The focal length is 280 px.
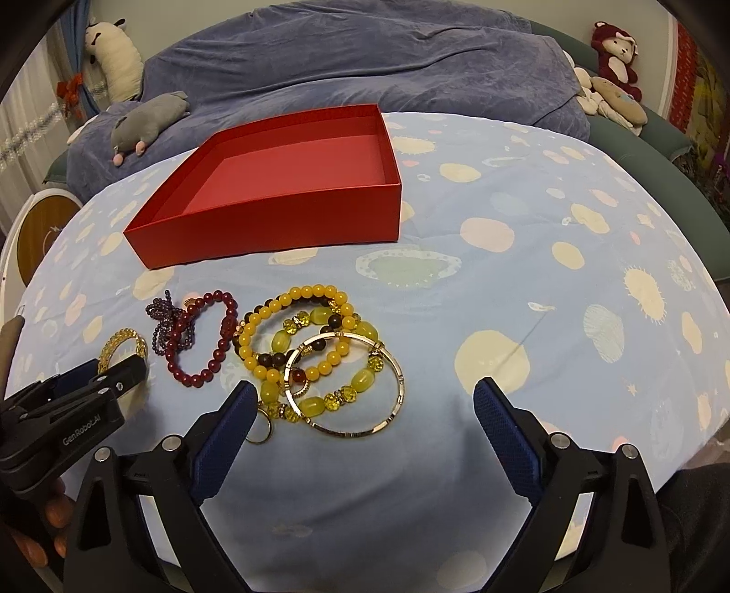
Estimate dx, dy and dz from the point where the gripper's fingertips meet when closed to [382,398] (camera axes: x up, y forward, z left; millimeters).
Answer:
(-11, 13, -7)

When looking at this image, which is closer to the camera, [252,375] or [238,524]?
[238,524]

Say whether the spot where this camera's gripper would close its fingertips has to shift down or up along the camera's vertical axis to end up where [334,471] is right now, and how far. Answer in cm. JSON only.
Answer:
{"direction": "down", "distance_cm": 4.3}

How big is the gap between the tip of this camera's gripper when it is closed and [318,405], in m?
0.030

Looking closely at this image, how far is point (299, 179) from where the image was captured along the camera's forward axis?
0.277 m

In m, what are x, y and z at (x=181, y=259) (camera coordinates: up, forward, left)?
(0.042, 0.207, 0.162)

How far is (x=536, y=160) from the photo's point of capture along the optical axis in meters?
0.304

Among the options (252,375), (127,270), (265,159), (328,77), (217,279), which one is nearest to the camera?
(252,375)

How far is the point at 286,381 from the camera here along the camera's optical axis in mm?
136

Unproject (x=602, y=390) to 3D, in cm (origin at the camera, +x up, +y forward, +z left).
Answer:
(-5.3, 12.6, -14.8)

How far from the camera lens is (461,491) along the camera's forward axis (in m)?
0.109

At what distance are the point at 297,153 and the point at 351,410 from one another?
0.324m

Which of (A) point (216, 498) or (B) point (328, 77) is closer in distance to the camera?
(A) point (216, 498)

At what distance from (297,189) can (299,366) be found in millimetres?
191

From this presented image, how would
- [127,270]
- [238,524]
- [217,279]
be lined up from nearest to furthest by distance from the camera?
[238,524]
[217,279]
[127,270]

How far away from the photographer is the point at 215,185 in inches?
11.55

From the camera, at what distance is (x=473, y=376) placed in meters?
0.144

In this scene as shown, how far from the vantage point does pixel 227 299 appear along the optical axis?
18.3 centimetres

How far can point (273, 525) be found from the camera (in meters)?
0.102

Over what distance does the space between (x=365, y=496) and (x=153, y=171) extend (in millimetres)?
626

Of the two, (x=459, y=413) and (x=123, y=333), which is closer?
(x=459, y=413)

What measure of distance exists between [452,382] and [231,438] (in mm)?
112

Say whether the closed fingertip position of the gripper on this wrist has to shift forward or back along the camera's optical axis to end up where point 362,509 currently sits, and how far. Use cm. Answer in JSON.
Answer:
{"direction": "back", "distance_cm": 2.2}

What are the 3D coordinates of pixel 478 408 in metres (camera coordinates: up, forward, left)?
(-0.044, 0.111, -0.049)

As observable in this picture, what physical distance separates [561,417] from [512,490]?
51 millimetres

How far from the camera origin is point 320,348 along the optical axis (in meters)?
0.152

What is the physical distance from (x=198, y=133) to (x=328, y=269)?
956 millimetres
